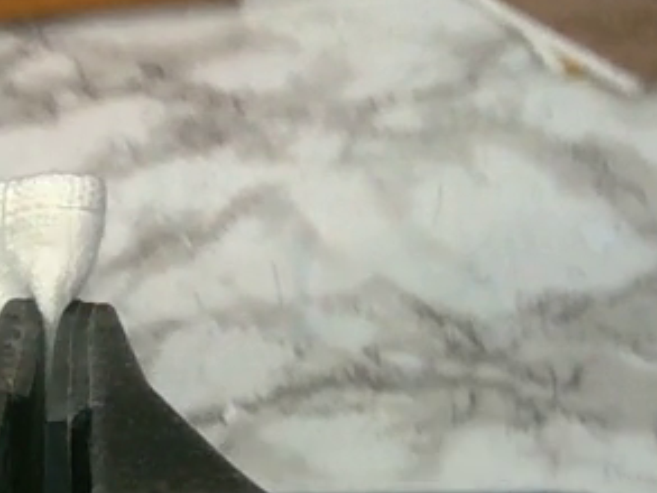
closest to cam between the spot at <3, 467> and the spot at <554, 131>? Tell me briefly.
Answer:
The spot at <3, 467> is nearer the lens.
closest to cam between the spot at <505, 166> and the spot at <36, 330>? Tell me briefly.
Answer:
The spot at <36, 330> is nearer the lens.
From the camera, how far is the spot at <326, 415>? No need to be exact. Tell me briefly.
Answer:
I'd say 445 mm.
